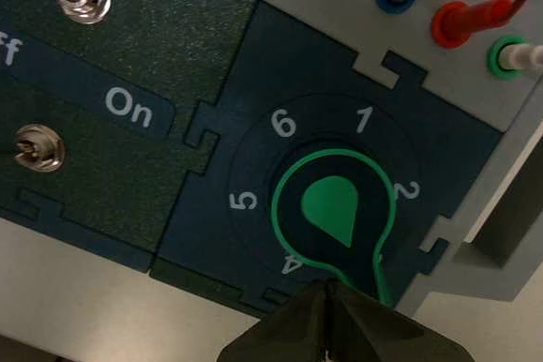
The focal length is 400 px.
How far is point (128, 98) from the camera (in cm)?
13.7
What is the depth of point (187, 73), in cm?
13.6
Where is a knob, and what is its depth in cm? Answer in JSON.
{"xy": [333, 211], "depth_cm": 13.3}
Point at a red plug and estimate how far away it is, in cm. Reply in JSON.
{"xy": [460, 22], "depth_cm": 12.2}
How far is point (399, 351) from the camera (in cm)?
8.2
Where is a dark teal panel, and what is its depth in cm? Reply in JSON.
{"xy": [216, 197], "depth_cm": 15.1}
